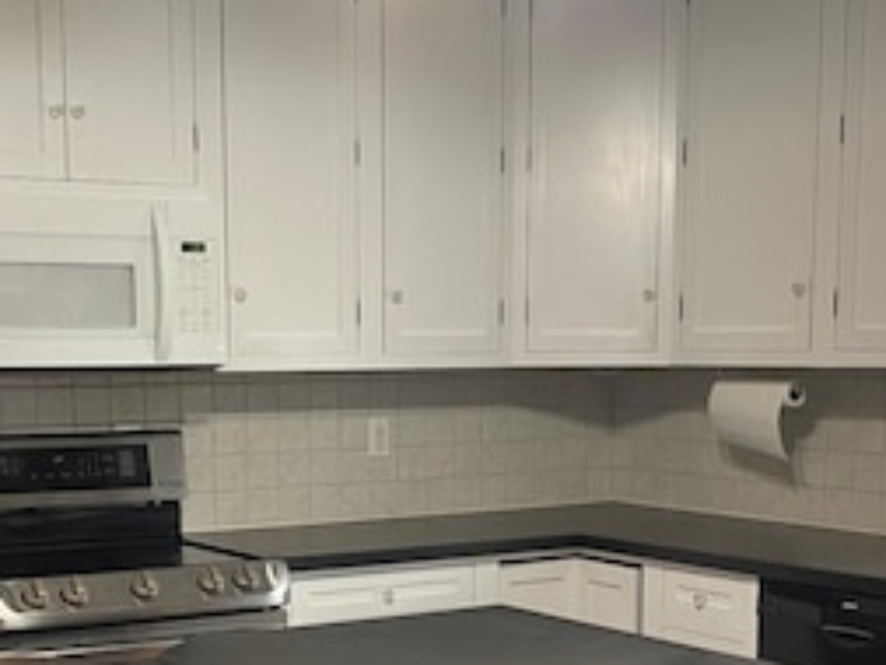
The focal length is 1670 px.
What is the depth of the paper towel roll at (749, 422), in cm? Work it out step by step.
Edges: (706, 407), (804, 407)
True span ~ 26.8 cm
Span in pixels = 804 - 706 = 98 px
Depth = focal length * true span / span in pixels = 1670 * 26.8 / 98 = 456.7 cm
